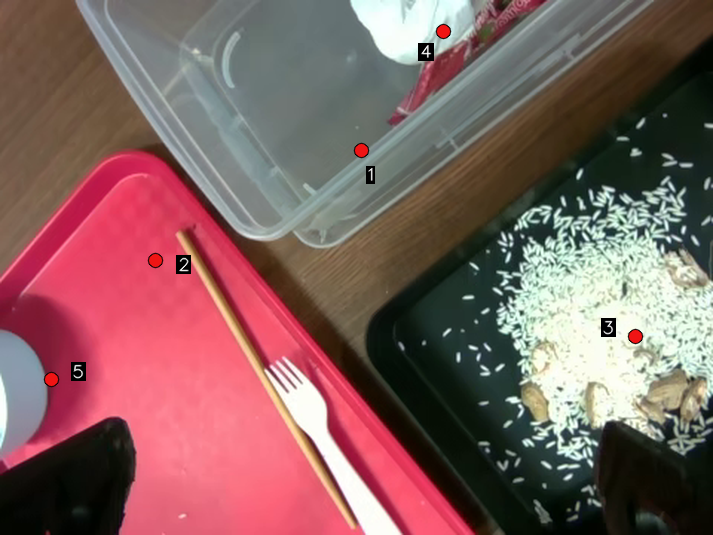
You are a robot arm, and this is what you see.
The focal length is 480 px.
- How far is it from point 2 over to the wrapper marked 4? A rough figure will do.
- 26 centimeters
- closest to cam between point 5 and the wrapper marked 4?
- the wrapper marked 4
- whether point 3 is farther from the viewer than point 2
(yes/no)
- no
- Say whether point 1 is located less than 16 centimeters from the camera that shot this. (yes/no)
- no
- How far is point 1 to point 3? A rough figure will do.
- 21 centimeters
